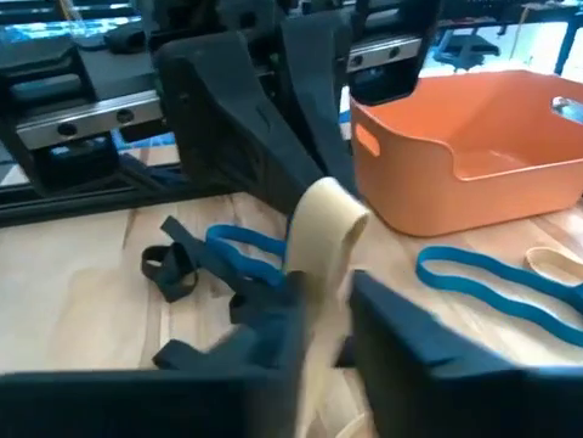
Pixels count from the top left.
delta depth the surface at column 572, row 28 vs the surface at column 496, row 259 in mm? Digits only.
2150
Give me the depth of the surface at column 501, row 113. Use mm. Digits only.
534
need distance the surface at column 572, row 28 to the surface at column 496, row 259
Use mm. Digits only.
2976
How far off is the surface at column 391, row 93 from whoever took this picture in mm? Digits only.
209
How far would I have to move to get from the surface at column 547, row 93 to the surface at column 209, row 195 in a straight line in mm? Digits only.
447
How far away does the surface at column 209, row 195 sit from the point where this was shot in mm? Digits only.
503
